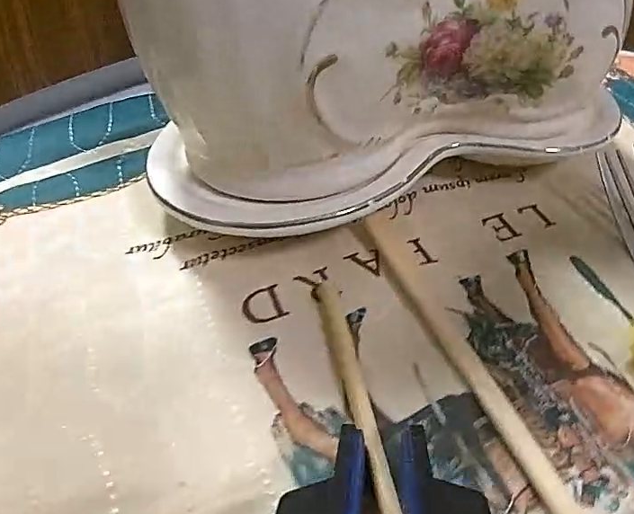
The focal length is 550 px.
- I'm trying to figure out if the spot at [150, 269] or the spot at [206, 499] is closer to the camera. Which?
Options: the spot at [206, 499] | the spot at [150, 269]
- the spot at [206, 499]
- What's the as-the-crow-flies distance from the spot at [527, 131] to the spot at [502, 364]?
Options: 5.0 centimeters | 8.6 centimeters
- 8.6 centimeters
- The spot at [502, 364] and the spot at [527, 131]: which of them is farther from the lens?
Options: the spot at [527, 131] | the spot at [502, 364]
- the spot at [527, 131]
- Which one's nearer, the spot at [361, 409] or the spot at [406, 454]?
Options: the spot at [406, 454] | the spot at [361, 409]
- the spot at [406, 454]
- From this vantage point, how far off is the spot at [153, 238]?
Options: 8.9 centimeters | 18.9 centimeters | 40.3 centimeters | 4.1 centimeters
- 18.9 centimeters
